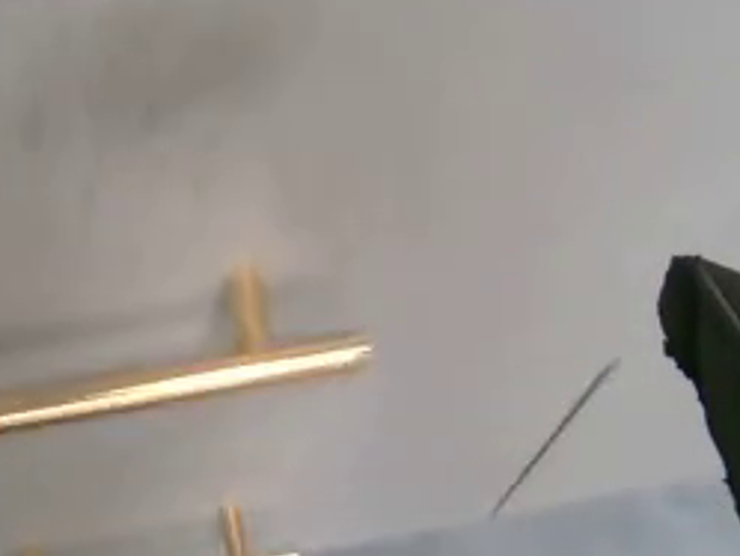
(1) Tell me the distance from the viewpoint to pixel <349, 245>. Reply in plain English.
Solution: Measured from the camera, pixel <349, 245> is 0.279m away.
(2) If I drew a straight line from pixel <411, 379> to pixel <349, 245>, how long would it be? Reply in plain English.
Solution: Taking depth into account, pixel <411, 379> and pixel <349, 245> are 0.107m apart.
(3) Estimate the distance that separates pixel <518, 96> and pixel <539, 114>. Reply in plain English.
Solution: The estimated distance from pixel <539, 114> to pixel <518, 96> is 0.011m.
